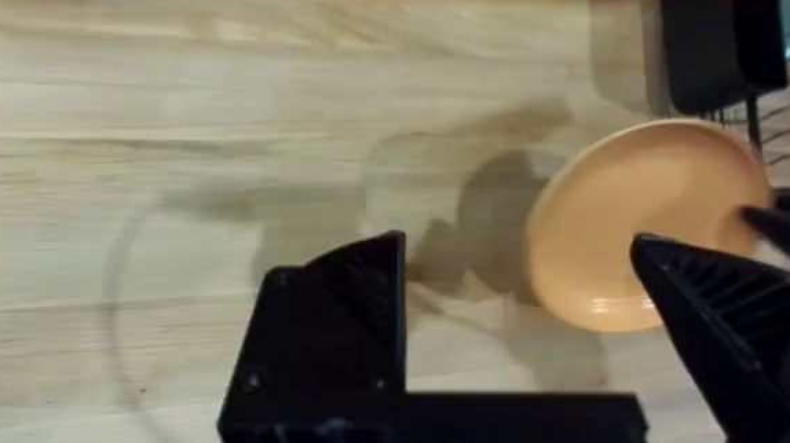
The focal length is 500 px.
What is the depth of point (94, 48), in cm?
42.6
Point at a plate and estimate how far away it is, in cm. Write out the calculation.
Location: (631, 220)
Opposite edges: (539, 301), (743, 140)
Apparent size = √((743 − 539)² + (301 − 140)²) = 260 px
True size ≈ 17.6 cm
Distance from the camera = focal length × true size / apparent size = 500 × 17.6 / 260 = 33.8 cm
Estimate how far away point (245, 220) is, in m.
0.452
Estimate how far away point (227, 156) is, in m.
0.451
